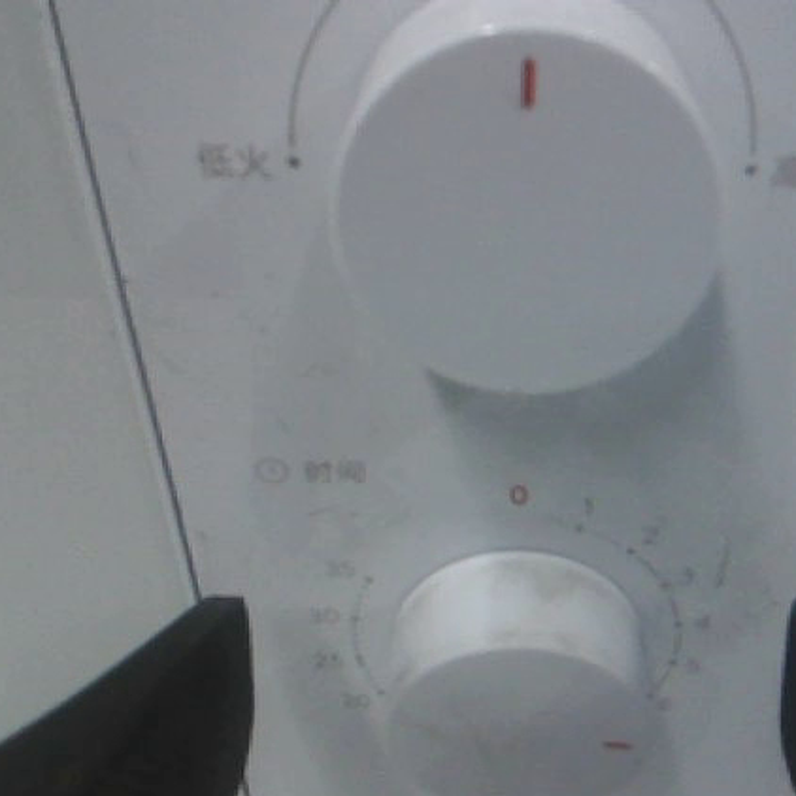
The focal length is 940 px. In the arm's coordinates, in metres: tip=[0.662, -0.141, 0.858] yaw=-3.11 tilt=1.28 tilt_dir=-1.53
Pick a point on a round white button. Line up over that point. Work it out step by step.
Round white button: at (527, 187)
Going straight down, the gripper lands at: (523, 678)
Gap right in the picture ~ 0.000 m
Gap up in the picture ~ 0.009 m
Picture right, in the arm's axes = (cos(yaw), sin(yaw)) = (cos(-3.11), sin(-3.11)) = (-1.000, -0.032)
Picture up, in the arm's axes = (-sin(yaw), cos(yaw)) = (0.032, -1.000)
Move = gap right * picture right + gap up * picture up = 0.000 * (-1.000, -0.032) + 0.009 * (0.032, -1.000) = (0.000, -0.009) m
New position = tip + move = (0.662, -0.141) + (0.000, -0.009) = (0.662, -0.150) m
Distance to move = sqrt(0.000**2 + (-0.009)**2) = 0.009 m
Lined up to begin with (within 0.02 m)? 0.009 < 0.02, so yes
